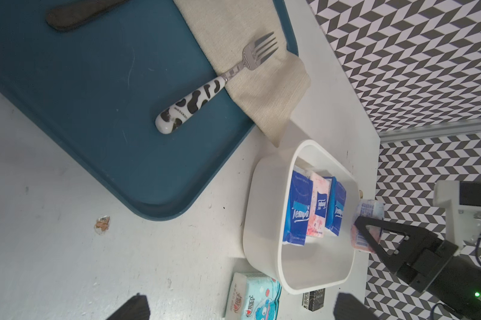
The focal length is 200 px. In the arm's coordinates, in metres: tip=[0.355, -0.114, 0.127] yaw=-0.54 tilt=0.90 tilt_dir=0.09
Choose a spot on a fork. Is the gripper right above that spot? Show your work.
Fork: at (216, 83)
Where the gripper would land: (139, 247)
Gap right in the picture ≈ 0.063 m
Gap up in the picture ≈ 0.144 m
Picture right, in the arm's axes = (cos(yaw), sin(yaw)) = (cos(-0.54), sin(-0.54)) = (0.858, -0.514)
Picture up, in the arm's axes = (-sin(yaw), cos(yaw)) = (0.514, 0.858)
Move = gap right × picture right + gap up × picture up = 0.063 × (0.858, -0.514) + 0.144 × (0.514, 0.858) = (0.128, 0.091) m
Goal = tip + move = (0.355, -0.114) + (0.128, 0.091) = (0.483, -0.023) m
Length of the move = √(0.128² + 0.091²) = 0.157 m
Lined up (within 0.02 m)? 0.157 ≥ 0.02, so no
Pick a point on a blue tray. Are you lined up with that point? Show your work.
Blue tray: at (83, 103)
Where the gripper would land: (139, 247)
Gap right in the picture ≈ -0.042 m
Gap up in the picture ≈ 0.103 m
Picture right, in the arm's axes = (cos(yaw), sin(yaw)) = (cos(-0.54), sin(-0.54)) = (0.858, -0.514)
Picture up, in the arm's axes = (-sin(yaw), cos(yaw)) = (0.514, 0.858)
Move = gap right × picture right + gap up × picture up = -0.042 × (0.858, -0.514) + 0.103 × (0.514, 0.858) = (0.017, 0.110) m
Goal = tip + move = (0.355, -0.114) + (0.017, 0.110) = (0.372, -0.004) m
Length of the move = √(0.017² + 0.110²) = 0.111 m
Lined up (within 0.02 m)? 0.111 ≥ 0.02, so no
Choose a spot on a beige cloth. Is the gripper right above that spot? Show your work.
Beige cloth: at (256, 74)
Where the gripper would land: (139, 247)
Gap right in the picture ≈ 0.126 m
Gap up in the picture ≈ 0.175 m
Picture right, in the arm's axes = (cos(yaw), sin(yaw)) = (cos(-0.54), sin(-0.54)) = (0.858, -0.514)
Picture up, in the arm's axes = (-sin(yaw), cos(yaw)) = (0.514, 0.858)
Move = gap right × picture right + gap up × picture up = 0.126 × (0.858, -0.514) + 0.175 × (0.514, 0.858) = (0.198, 0.085) m
Goal = tip + move = (0.355, -0.114) + (0.198, 0.085) = (0.553, -0.029) m
Length of the move = √(0.198² + 0.085²) = 0.215 m
Lined up (within 0.02 m)? 0.215 ≥ 0.02, so no
